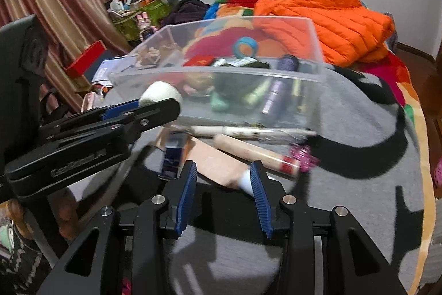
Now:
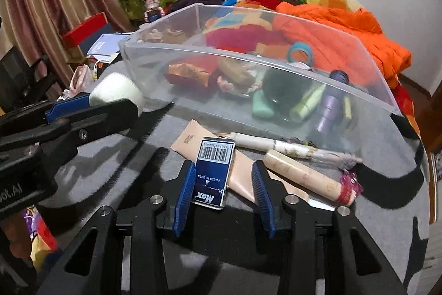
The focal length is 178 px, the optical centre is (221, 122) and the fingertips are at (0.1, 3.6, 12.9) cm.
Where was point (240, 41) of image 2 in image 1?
[219, 46]
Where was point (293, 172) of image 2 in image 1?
[235, 149]
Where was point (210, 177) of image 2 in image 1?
[174, 160]
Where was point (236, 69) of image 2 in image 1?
[195, 77]
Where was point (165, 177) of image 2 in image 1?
[149, 167]
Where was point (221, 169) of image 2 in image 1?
[178, 152]
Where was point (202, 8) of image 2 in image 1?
[173, 29]
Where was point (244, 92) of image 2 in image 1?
[204, 93]
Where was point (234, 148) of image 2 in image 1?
[190, 136]
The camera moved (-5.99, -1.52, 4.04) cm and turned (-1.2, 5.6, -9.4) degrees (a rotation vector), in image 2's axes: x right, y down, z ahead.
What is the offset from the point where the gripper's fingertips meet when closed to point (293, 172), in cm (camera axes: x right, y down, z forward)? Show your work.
In image 1: (235, 149)
Lens distortion: too large to triangulate
Estimated depth ≈ 12.2 cm
Right of the camera ≈ 5.4 cm
Down from the camera ≈ 3.8 cm
From the fingertips = (right, down, depth) - fingertips = (5.4, 3.8, 12.2) - (0.1, 3.6, 12.9) = (5.3, 0.2, -0.7) cm
Is that point where the fingertips would close? no
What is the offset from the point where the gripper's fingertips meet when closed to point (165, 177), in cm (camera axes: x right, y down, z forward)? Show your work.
In image 1: (149, 167)
Lens distortion: too large to triangulate
Estimated depth ≈ 13.4 cm
Right of the camera ≈ -4.5 cm
Down from the camera ≈ 4.5 cm
From the fingertips = (right, down, depth) - fingertips = (-4.5, 4.5, 13.4) - (0.1, 3.6, 12.9) = (-4.6, 0.9, 0.5) cm
Is that point where the fingertips would close? maybe
